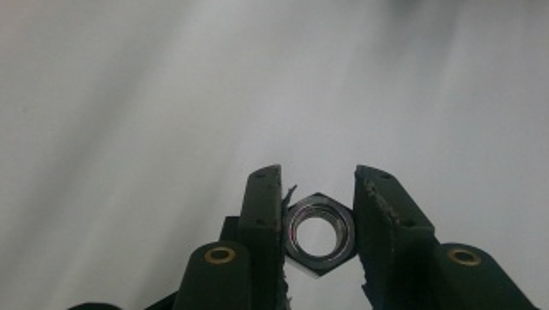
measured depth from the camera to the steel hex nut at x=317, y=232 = 16.0 centimeters
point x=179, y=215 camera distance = 16.0 centimeters
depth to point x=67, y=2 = 20.2 centimeters
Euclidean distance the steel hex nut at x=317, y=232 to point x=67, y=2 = 17.7 centimeters
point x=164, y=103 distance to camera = 18.2 centimeters
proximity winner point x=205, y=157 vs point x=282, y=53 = point x=205, y=157
